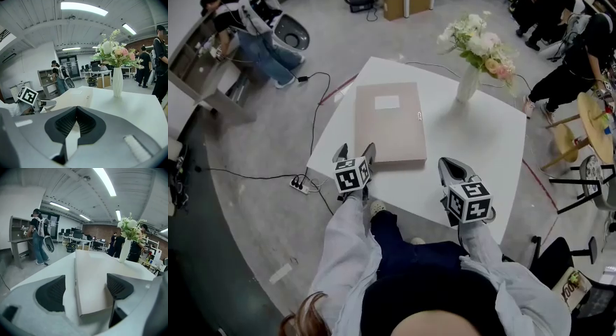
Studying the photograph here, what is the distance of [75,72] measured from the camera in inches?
183.81

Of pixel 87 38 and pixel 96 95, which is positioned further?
pixel 87 38

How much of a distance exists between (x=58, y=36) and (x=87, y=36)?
1.665 metres

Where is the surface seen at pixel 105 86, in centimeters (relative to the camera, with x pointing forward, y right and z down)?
(235.6, 102.1, 12.9)

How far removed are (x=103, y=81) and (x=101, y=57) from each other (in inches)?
78.93

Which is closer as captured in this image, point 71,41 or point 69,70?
point 71,41

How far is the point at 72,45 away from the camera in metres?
2.941

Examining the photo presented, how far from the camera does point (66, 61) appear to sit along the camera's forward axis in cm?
414.8

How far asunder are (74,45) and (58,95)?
340.1 centimetres

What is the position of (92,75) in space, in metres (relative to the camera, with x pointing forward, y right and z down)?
(3.940, 0.713, -0.626)

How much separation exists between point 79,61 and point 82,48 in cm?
119.9

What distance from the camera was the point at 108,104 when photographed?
0.981ft

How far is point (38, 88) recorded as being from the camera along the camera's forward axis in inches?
83.17

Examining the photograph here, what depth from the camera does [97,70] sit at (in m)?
2.399

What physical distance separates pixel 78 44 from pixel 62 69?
284.1 cm

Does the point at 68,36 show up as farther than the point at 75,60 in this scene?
No

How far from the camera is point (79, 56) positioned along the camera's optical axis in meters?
4.289

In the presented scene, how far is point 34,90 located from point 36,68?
124.0 centimetres

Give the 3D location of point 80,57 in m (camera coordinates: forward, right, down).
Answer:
(4.358, -0.271, -2.454)

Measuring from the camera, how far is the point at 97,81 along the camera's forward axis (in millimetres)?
2232

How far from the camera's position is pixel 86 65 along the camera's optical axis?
3.548 metres

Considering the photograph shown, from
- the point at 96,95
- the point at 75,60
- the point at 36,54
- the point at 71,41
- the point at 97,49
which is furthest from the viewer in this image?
the point at 75,60

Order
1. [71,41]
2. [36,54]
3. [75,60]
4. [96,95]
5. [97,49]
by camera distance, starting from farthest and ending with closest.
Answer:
1. [75,60]
2. [71,41]
3. [36,54]
4. [96,95]
5. [97,49]
